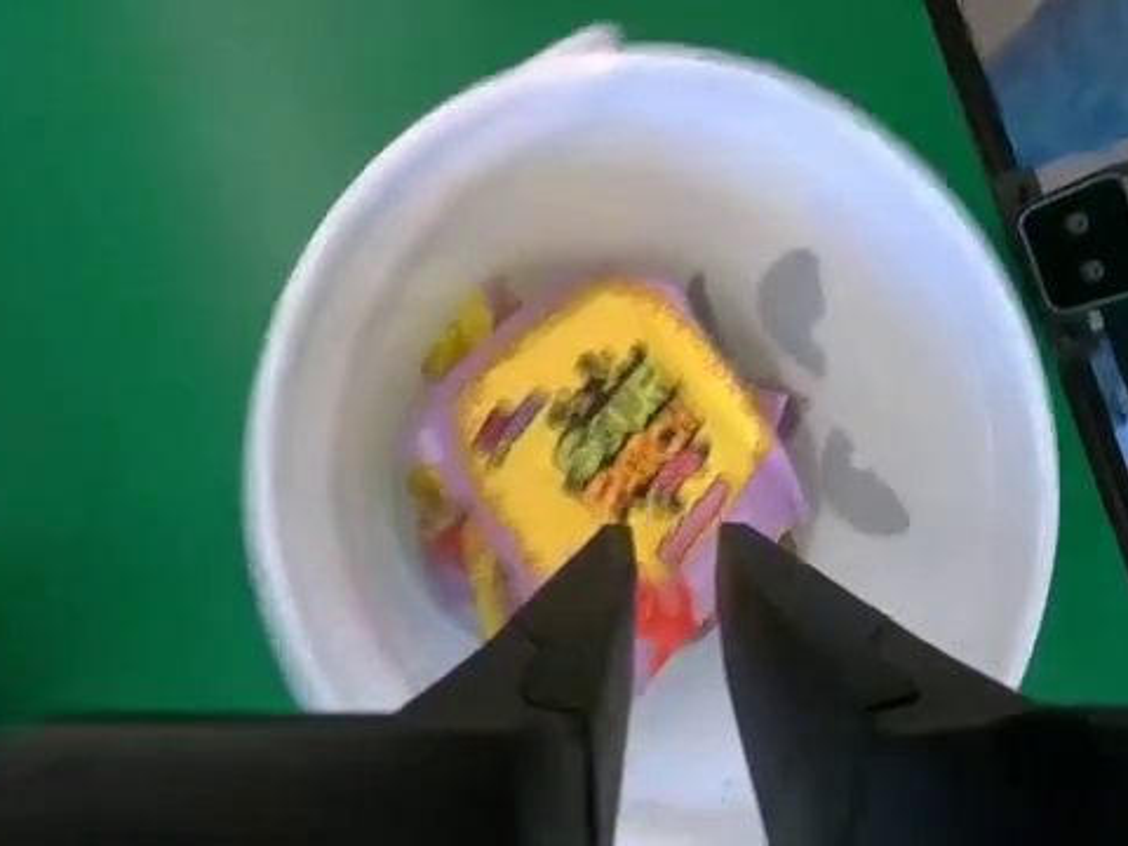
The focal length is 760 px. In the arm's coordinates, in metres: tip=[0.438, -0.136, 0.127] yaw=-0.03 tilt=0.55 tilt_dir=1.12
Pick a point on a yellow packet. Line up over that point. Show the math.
Yellow packet: pixel (609, 435)
Spot straight below the gripper: (545, 554)
Offset right in the image ≈ 0.004 m
Offset up in the image ≈ 0.027 m
Image right, in the arm's axes = (cos(yaw), sin(yaw)) = (cos(-0.03), sin(-0.03)) = (1.000, -0.030)
Image up, in the arm's axes = (-sin(yaw), cos(yaw)) = (0.030, 1.000)
Move = offset right × image right + offset up × image up = 0.004 × (1.000, -0.030) + 0.027 × (0.030, 1.000) = (0.005, 0.027) m
Goal = tip + move = (0.438, -0.136) + (0.005, 0.027) = (0.443, -0.109) m
Length of the move = √(0.005² + 0.027²) = 0.027 m
Lined up to begin with (within 0.02 m)? 0.027 ≥ 0.02, so no
